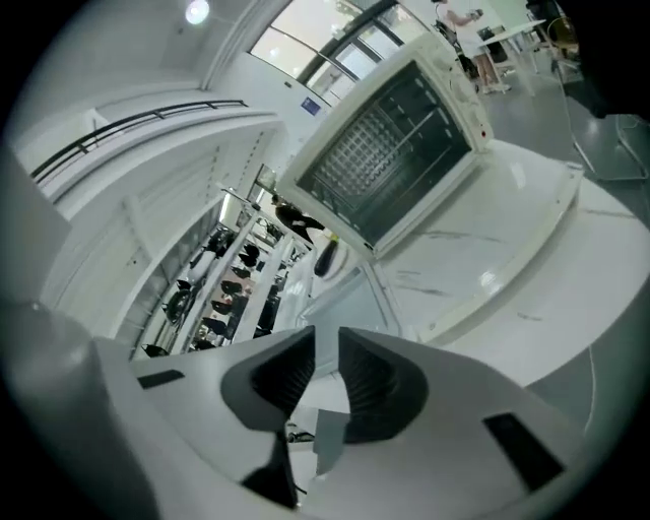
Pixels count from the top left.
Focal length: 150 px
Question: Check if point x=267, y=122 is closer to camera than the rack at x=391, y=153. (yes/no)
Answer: no

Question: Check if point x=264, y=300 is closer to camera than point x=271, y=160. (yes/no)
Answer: yes

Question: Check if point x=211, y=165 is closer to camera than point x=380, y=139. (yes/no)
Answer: no

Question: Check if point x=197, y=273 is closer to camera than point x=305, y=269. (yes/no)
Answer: yes

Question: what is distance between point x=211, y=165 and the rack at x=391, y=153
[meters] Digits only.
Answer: 3.50

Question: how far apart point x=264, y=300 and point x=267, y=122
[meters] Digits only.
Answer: 3.73

